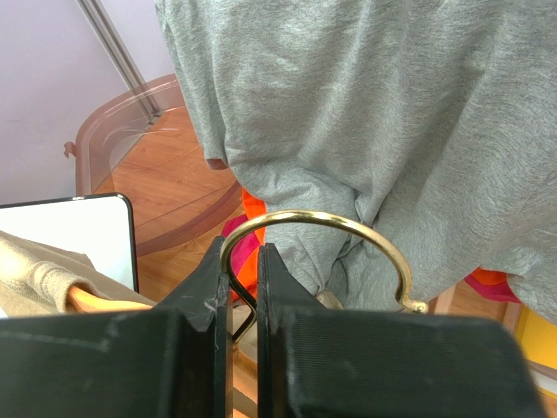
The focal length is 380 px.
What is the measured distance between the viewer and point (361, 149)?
1.195 feet

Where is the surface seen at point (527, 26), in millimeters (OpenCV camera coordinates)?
(111, -81, 175)

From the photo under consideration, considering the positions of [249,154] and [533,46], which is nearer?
[533,46]

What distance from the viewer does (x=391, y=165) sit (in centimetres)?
29.7

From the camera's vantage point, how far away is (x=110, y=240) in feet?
1.580

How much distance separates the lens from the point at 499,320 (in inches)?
19.25

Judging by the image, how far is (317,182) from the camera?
457 millimetres

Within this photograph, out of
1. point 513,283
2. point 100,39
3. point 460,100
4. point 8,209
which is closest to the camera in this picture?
point 460,100

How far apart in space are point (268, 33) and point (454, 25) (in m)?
0.152

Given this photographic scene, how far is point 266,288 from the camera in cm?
9.5

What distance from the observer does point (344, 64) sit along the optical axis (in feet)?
0.909

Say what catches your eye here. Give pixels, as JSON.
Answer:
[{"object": "t-shirt", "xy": [4, 261]}]

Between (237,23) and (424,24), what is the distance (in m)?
0.171

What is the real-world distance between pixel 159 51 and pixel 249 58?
549 mm

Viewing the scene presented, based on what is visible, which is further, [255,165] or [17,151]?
[17,151]

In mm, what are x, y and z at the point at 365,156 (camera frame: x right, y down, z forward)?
(84, -51, 372)

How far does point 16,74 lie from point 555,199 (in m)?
0.817

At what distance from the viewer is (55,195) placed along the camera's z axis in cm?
77.4
